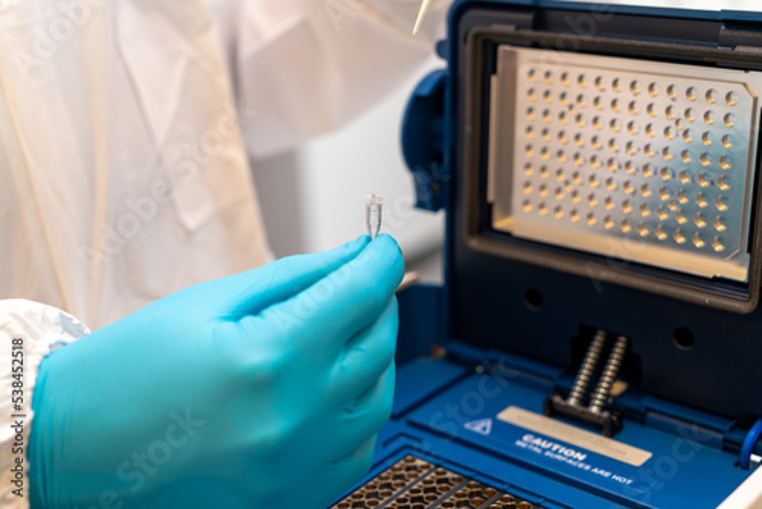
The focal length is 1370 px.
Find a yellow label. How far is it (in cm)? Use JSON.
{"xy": [575, 436], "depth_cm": 59.5}
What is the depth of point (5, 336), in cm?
50.4
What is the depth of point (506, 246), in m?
0.640
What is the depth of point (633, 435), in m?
0.595
